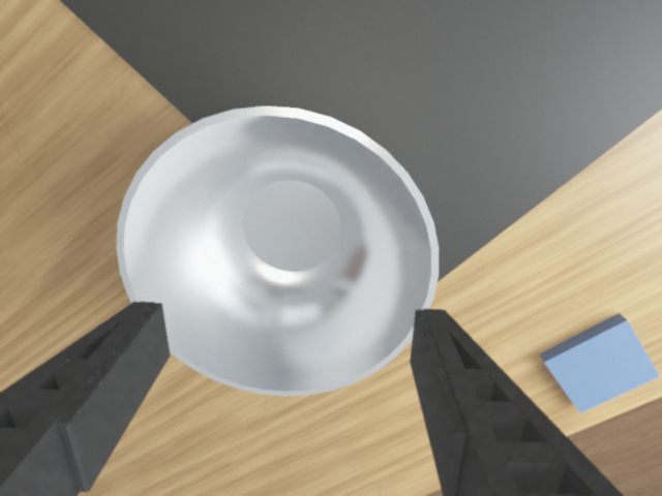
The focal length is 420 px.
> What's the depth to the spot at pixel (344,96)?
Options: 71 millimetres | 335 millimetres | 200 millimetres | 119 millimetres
200 millimetres
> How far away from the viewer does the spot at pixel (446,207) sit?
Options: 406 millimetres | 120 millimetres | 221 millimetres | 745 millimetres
221 millimetres
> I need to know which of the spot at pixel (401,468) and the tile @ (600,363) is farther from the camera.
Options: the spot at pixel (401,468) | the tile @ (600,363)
the spot at pixel (401,468)
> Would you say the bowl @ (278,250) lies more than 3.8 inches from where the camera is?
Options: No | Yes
Yes
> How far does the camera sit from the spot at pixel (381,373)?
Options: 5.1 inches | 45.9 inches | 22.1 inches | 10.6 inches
10.6 inches
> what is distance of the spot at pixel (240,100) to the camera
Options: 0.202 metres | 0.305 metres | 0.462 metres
0.202 metres
